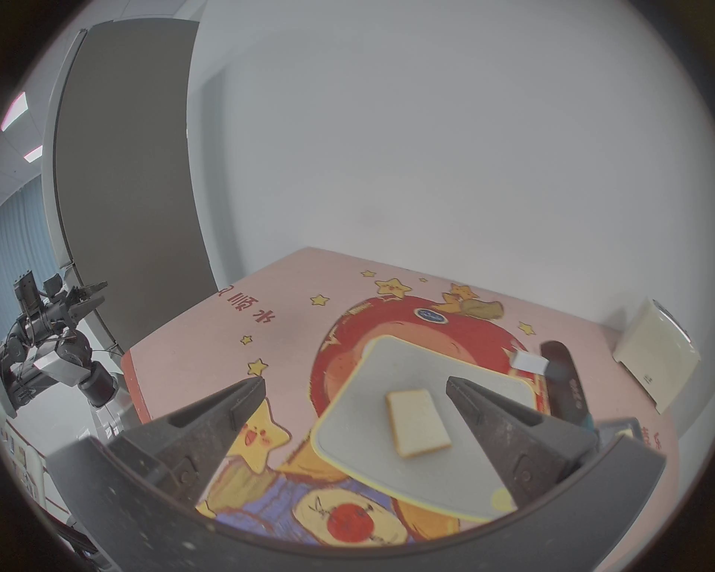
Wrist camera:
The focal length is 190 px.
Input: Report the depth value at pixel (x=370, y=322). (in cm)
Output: 33.9 cm.
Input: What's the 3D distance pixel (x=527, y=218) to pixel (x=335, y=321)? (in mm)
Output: 476 mm.
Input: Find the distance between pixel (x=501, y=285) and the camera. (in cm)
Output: 42.8 cm.
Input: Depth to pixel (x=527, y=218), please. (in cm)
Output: 33.5 cm.
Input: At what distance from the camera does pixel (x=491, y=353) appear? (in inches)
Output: 10.8 in.
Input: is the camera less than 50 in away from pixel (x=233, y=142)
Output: Yes.
